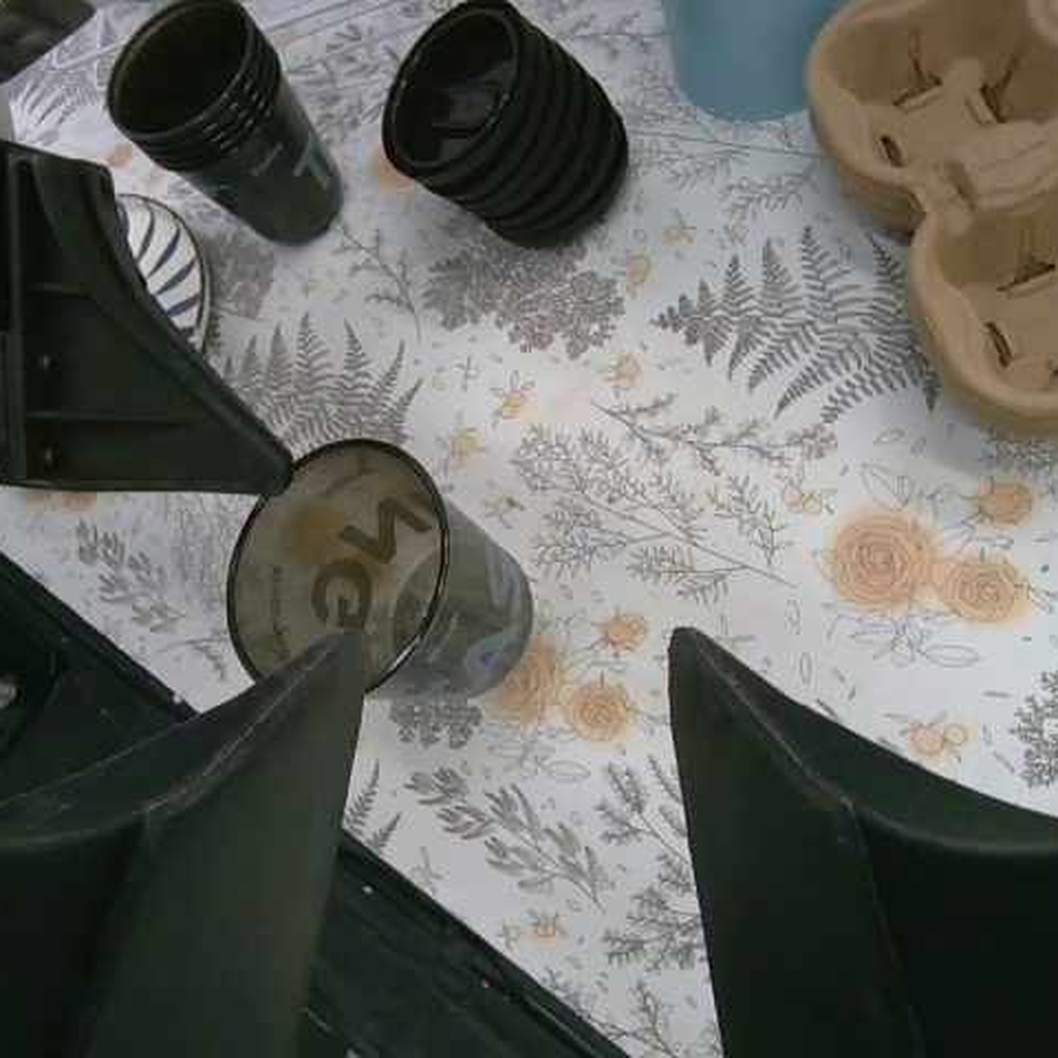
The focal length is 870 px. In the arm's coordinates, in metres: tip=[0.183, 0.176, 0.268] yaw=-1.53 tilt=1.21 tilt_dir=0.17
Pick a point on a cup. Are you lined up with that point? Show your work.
Cup: at (360, 545)
Spot straight below the gripper: (712, 754)
Offset right in the image ≈ -0.111 m
Offset up in the image ≈ 0.072 m
Image right, in the arm's axes = (cos(yaw), sin(yaw)) = (cos(-1.53), sin(-1.53)) = (0.041, -0.999)
Image up, in the arm's axes = (-sin(yaw), cos(yaw)) = (0.999, 0.041)
Move = offset right × image right + offset up × image up = -0.111 × (0.041, -0.999) + 0.072 × (0.999, 0.041) = (0.067, 0.114) m
New position = tip + move = (0.183, 0.176) + (0.067, 0.114) = (0.250, 0.290) m
Length of the move = √(0.067² + 0.114²) = 0.132 m
Lined up (within 0.02 m)? 0.132 ≥ 0.02, so no
